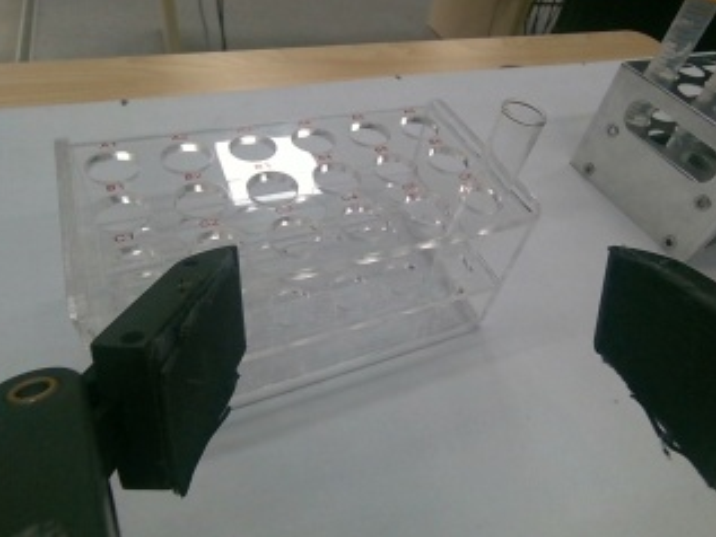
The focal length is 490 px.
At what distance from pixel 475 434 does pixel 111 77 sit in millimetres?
359

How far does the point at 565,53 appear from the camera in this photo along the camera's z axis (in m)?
0.520

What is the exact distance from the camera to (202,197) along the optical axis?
0.538ft

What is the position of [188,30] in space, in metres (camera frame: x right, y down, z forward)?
(-0.536, -0.755, 1.559)

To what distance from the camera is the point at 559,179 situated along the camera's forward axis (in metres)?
0.323

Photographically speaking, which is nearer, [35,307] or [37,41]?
[35,307]

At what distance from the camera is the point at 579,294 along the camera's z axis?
25.3 cm

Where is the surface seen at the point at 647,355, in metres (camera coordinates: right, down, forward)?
(0.051, 0.015, 0.085)

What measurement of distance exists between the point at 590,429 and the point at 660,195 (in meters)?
0.156

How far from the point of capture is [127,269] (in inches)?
5.52

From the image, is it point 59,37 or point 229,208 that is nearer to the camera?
point 229,208

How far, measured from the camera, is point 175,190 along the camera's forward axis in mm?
163

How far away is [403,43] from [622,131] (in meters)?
0.261

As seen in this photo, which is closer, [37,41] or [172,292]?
[172,292]

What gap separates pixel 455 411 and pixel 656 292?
0.130 metres

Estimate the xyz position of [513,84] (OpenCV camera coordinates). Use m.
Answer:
(0.131, -0.154, 0.407)

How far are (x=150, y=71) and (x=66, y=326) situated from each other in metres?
0.257

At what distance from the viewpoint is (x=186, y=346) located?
7.2cm

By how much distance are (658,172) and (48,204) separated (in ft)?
1.087

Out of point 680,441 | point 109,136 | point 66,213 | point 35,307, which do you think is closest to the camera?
point 680,441

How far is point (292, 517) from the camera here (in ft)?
0.544

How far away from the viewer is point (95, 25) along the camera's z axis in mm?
1850

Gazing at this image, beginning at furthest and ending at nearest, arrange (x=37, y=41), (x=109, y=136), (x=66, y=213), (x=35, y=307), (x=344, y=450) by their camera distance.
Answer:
(x=37, y=41)
(x=109, y=136)
(x=35, y=307)
(x=344, y=450)
(x=66, y=213)
